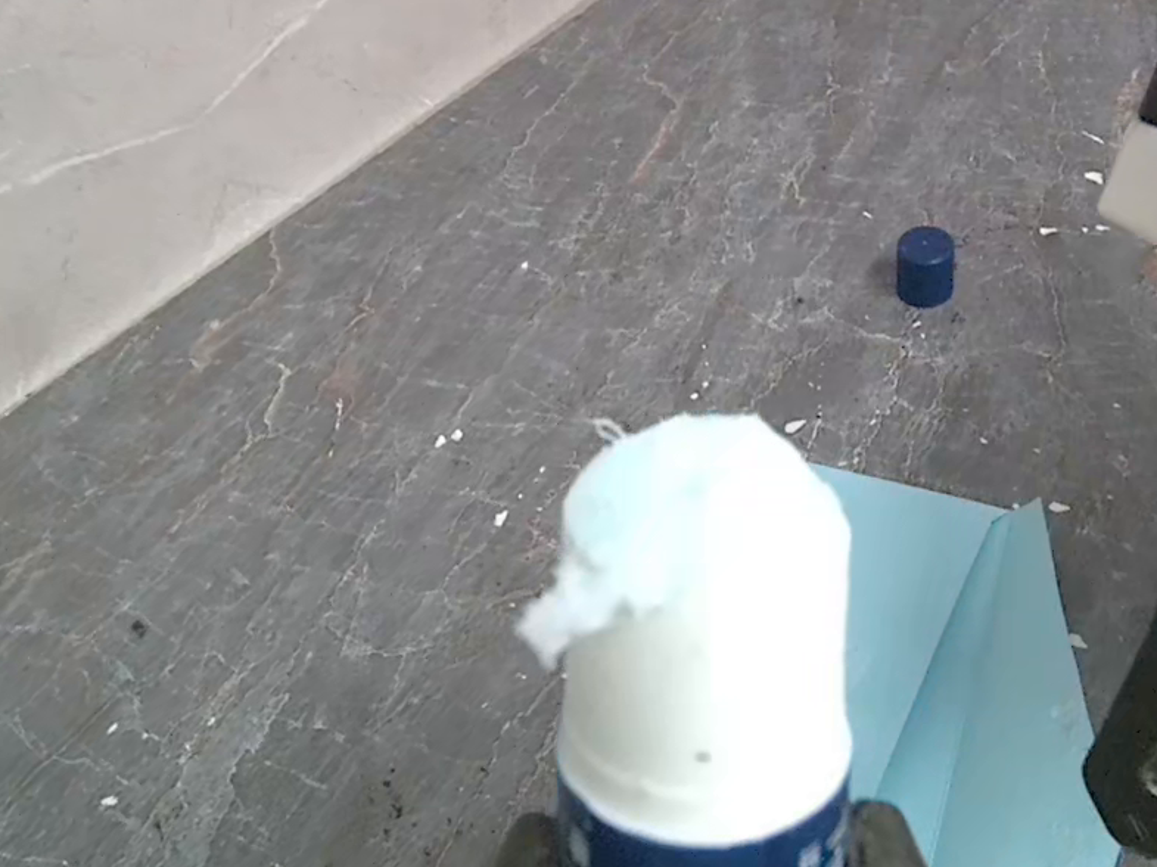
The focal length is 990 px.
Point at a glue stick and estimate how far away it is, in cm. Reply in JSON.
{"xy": [686, 617], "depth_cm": 6.8}
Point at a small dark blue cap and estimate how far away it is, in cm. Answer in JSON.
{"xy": [921, 248], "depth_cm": 43.4}
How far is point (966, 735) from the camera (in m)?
0.30
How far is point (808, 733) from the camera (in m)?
0.07
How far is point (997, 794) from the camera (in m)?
0.29
